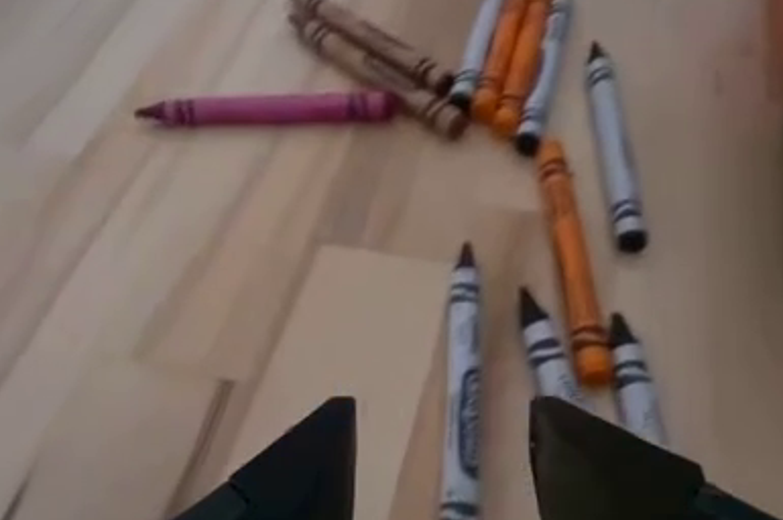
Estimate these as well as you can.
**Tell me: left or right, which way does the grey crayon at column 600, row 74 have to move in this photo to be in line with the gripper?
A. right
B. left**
B.

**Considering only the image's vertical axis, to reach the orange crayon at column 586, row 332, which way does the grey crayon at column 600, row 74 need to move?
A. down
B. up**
A.

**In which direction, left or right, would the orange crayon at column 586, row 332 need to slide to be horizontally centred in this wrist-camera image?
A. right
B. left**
B.

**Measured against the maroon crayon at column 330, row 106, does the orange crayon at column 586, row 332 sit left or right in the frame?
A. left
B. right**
B.

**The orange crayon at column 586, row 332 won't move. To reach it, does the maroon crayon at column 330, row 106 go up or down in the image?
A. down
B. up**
A.

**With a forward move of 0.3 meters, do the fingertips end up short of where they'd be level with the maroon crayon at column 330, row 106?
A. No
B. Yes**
A.

